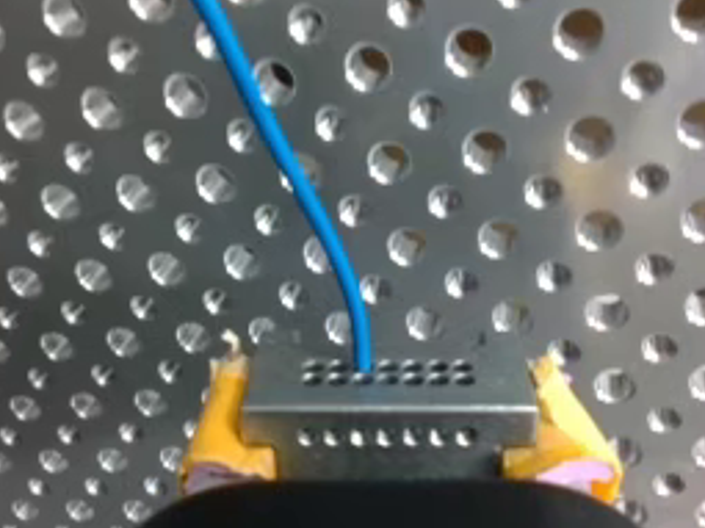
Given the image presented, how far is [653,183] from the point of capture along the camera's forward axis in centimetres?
16.4

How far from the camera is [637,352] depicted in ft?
0.599

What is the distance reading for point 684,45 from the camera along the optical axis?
14.8 centimetres

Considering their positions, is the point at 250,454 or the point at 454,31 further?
the point at 454,31

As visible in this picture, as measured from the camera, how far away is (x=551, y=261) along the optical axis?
176 millimetres

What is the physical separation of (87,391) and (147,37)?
10.5cm

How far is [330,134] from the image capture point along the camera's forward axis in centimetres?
17.4

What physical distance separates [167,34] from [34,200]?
57 mm

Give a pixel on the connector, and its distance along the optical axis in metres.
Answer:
[388, 404], 0.114 metres

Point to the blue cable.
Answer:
[269, 128]

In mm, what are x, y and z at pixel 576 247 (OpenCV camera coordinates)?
(47, -3, 173)

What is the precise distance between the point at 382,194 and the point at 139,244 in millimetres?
62

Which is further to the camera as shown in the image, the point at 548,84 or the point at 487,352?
the point at 548,84

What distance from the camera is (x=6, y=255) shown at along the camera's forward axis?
0.211 meters

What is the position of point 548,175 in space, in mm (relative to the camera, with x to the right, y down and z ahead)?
(39, -18, 166)

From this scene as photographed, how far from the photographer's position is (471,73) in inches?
6.30

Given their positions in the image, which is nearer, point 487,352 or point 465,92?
point 487,352

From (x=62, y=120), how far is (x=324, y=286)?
0.225 ft

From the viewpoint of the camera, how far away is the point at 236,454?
4.54 inches
